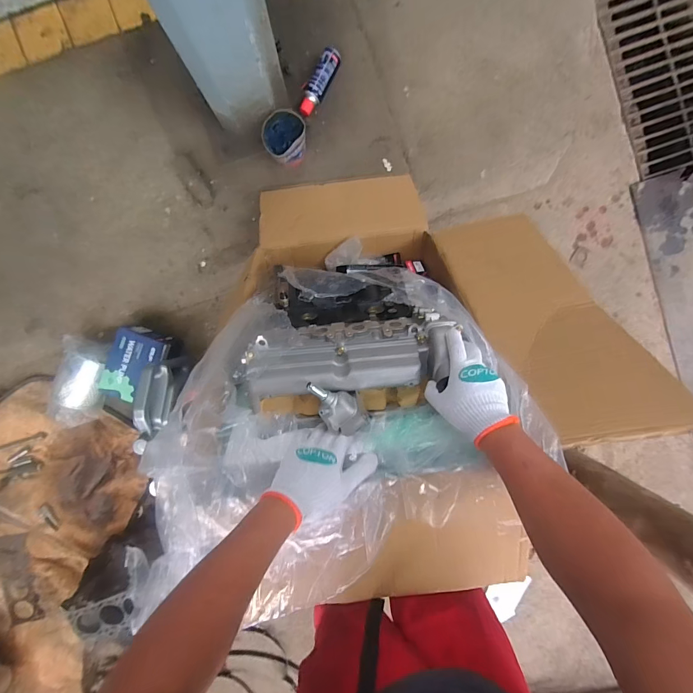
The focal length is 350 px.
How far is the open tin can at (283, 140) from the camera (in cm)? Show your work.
Edge pixels: (283, 109), (283, 163)
Real size ≈ 16.3 cm
Apparent size = 163 - 109 = 54 px
Depth = focal length * real size / apparent size = 350 * 16.3 / 54 = 105.6 cm
